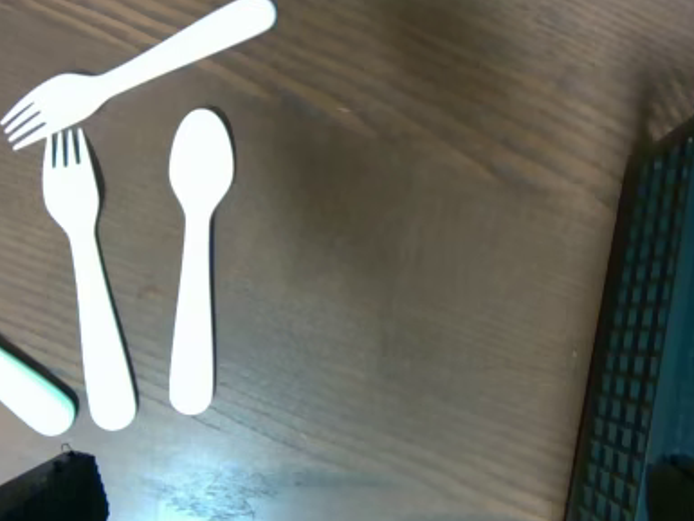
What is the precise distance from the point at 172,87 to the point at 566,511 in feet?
1.075

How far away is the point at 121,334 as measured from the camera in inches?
12.40

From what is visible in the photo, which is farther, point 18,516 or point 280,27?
point 280,27

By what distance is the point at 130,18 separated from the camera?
0.335 m

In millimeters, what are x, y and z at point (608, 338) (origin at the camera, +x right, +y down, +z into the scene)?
(146, 43, 319)

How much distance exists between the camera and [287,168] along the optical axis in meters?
0.333

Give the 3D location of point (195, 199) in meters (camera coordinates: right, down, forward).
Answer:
(-0.082, -0.033, 0.324)

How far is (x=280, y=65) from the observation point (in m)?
0.339

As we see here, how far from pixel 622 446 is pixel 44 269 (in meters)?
0.311

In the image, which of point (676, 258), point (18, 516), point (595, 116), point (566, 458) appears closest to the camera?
point (18, 516)

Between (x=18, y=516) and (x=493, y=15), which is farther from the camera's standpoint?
(x=493, y=15)

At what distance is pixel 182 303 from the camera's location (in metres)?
0.319

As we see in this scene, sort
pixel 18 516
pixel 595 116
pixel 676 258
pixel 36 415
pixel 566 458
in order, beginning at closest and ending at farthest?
pixel 18 516, pixel 676 258, pixel 36 415, pixel 566 458, pixel 595 116

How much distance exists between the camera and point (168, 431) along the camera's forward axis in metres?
0.312

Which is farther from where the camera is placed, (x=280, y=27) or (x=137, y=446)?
(x=280, y=27)

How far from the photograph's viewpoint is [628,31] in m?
0.360

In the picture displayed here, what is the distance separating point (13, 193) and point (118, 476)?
0.160 meters

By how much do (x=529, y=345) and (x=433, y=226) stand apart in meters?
0.088

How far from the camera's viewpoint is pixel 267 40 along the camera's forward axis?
0.340m

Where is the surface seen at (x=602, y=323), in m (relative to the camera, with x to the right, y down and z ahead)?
(0.148, 0.036, 0.331)

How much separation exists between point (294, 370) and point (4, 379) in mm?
148

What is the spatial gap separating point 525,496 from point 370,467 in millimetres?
91

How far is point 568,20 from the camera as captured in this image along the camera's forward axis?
0.357 metres
